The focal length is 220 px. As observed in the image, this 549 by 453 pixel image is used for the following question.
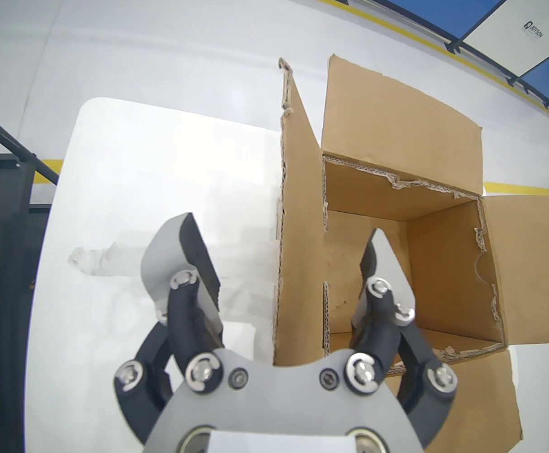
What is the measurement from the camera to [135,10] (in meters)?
1.090

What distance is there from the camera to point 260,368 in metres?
0.064

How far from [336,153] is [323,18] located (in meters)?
2.006

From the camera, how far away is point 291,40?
4.539ft

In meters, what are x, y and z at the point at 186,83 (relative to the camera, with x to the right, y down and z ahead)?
(-0.445, -0.720, 1.080)

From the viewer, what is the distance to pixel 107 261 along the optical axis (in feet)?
0.977

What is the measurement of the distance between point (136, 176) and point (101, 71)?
106.0cm

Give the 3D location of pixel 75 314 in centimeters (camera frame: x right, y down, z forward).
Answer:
(-25.6, 11.2, 27.3)

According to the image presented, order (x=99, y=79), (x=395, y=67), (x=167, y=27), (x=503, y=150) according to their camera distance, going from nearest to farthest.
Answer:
(x=99, y=79) < (x=167, y=27) < (x=395, y=67) < (x=503, y=150)

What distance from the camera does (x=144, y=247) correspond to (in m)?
0.316

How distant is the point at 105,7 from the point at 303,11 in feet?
4.160

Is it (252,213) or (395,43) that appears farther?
(395,43)

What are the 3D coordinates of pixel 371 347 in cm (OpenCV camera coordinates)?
(3.3, 4.1, 7.0)

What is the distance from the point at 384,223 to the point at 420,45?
2.600 meters

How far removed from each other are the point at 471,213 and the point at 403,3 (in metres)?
2.579

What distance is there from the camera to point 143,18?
1.094m

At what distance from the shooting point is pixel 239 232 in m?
0.360

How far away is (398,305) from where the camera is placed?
0.082 metres

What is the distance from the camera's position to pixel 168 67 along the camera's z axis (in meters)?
1.069

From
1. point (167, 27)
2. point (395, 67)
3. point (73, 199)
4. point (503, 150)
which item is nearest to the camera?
point (73, 199)

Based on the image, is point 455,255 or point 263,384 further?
point 455,255

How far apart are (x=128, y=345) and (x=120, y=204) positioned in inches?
7.64

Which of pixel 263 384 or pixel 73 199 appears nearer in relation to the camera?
pixel 263 384
